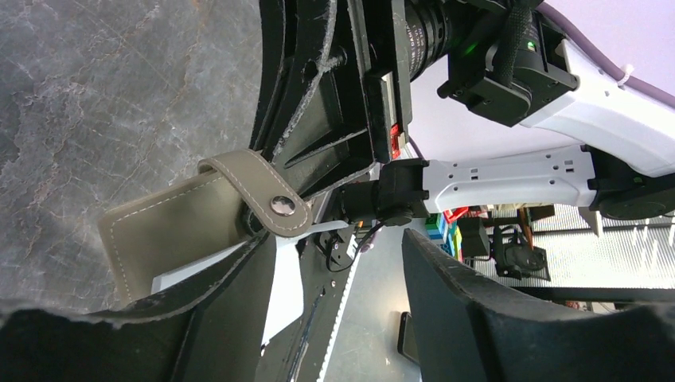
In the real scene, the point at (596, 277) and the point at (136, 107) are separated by 166 inches, point to point.
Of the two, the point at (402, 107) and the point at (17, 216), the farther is the point at (17, 216).
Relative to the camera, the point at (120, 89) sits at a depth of 12 inches.
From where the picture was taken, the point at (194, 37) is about 15 inches away.
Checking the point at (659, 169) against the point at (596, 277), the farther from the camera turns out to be the point at (596, 277).
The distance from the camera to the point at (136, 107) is 12 inches.
